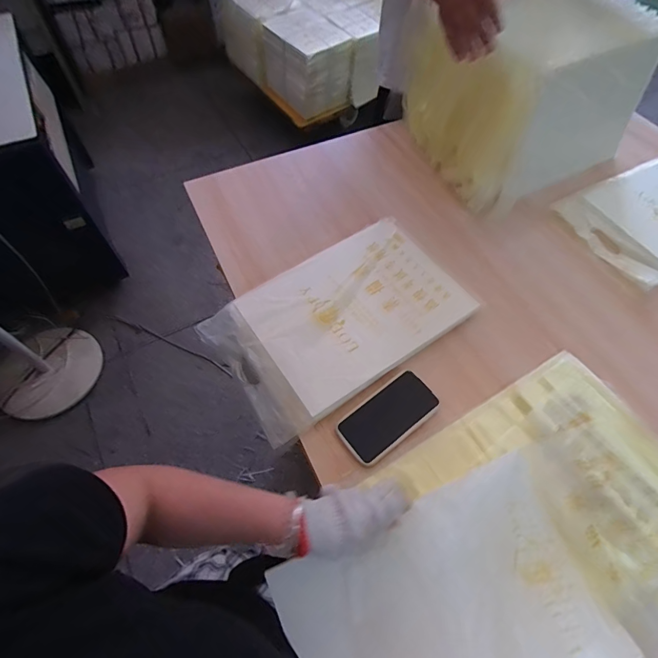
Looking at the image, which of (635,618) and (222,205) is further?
(222,205)

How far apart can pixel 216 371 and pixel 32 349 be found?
729 mm

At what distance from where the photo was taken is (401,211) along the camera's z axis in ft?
2.819

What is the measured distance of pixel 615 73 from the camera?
72.9cm

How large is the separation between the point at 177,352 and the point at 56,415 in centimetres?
47.2

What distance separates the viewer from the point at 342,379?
0.634m

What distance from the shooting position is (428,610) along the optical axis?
44.2 centimetres

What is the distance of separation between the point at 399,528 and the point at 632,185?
2.951ft

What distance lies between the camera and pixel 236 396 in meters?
1.442

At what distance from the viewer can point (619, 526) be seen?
1.729ft

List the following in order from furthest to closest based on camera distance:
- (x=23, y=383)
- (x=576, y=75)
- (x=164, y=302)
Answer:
(x=164, y=302)
(x=23, y=383)
(x=576, y=75)

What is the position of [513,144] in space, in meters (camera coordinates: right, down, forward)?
(0.352, -0.351, 0.738)

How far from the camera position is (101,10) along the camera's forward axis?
6.048 feet

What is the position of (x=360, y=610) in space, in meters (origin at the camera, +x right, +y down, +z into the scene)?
(0.036, 0.330, 0.453)

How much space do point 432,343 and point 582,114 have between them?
55.2 cm

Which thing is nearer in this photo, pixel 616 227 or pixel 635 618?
pixel 635 618

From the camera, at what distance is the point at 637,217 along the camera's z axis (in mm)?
813

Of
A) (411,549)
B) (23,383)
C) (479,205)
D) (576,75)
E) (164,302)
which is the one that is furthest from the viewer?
(164,302)

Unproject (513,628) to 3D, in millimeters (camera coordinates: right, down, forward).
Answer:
(207, 336, 434)

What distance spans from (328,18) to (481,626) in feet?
7.124

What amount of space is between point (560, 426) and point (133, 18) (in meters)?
2.556

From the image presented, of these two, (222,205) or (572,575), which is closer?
(572,575)

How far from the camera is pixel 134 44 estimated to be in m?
2.064
